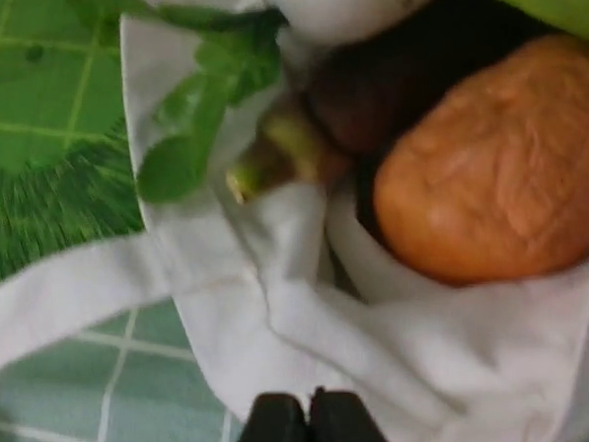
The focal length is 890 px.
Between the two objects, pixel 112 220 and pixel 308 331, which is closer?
pixel 308 331

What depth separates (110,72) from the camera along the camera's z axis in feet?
1.247

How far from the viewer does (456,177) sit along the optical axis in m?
0.273

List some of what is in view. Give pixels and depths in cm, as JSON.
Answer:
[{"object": "potato", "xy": [508, 161], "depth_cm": 26.9}]

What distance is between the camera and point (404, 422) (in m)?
0.242

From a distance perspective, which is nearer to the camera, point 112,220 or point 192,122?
point 192,122

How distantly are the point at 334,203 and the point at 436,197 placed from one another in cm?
3.6

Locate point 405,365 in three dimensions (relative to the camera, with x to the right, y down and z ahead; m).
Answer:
(0.031, 0.040, 0.252)

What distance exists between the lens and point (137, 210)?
0.349 meters

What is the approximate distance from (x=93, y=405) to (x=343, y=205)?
0.129m

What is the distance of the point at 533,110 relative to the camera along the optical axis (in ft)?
0.900

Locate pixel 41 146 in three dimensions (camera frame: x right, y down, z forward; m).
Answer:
(-0.106, -0.031, 0.371)

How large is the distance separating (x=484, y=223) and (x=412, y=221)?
23mm

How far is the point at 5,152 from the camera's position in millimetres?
371

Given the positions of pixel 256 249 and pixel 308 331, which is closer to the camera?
pixel 308 331

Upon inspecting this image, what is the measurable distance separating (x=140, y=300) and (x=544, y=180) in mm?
124

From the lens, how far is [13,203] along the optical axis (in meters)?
0.361

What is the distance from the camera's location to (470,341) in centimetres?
26.1
